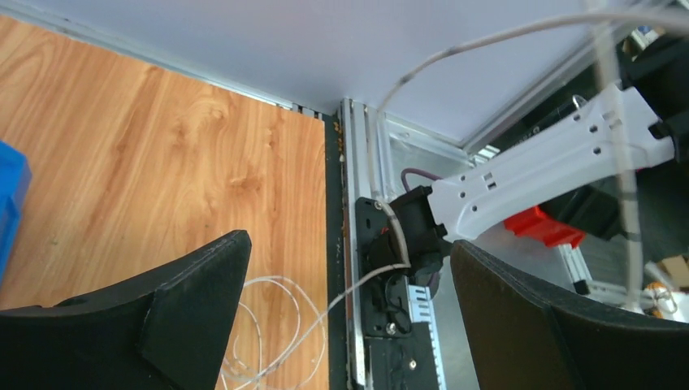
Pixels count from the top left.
The blue bin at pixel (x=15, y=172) — depth, in cm?
28.7 cm
How far to the side of the end effector does the blue bin lie, in cm?
left: 27.9 cm
